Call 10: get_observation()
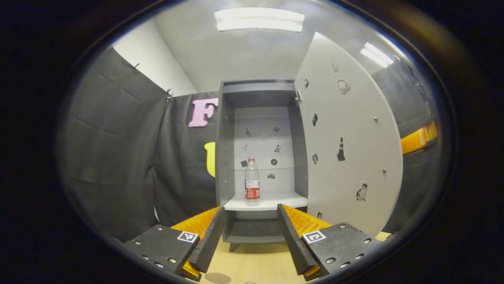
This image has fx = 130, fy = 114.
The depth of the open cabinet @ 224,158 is 57.6 centimetres.
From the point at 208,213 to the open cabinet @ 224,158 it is 45.9 centimetres.
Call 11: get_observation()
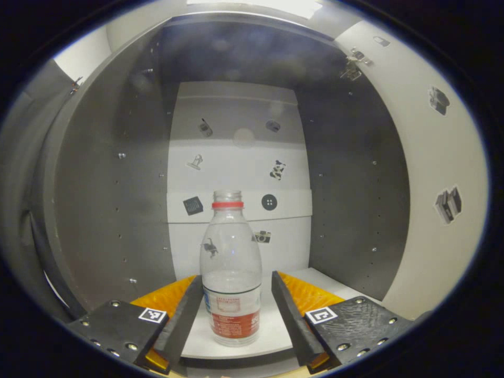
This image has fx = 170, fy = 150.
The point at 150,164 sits 25.0 centimetres from the camera.
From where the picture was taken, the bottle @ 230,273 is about 13.3 centimetres away.
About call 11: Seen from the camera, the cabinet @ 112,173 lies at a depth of 13.2 centimetres.
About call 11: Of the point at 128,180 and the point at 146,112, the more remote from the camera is the point at 146,112.
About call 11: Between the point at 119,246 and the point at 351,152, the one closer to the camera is the point at 119,246.
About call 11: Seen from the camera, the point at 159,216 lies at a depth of 29.1 centimetres.
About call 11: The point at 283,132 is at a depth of 45.3 centimetres.
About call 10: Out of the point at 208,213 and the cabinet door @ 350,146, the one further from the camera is the cabinet door @ 350,146.
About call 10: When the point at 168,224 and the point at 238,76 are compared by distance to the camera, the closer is the point at 168,224.
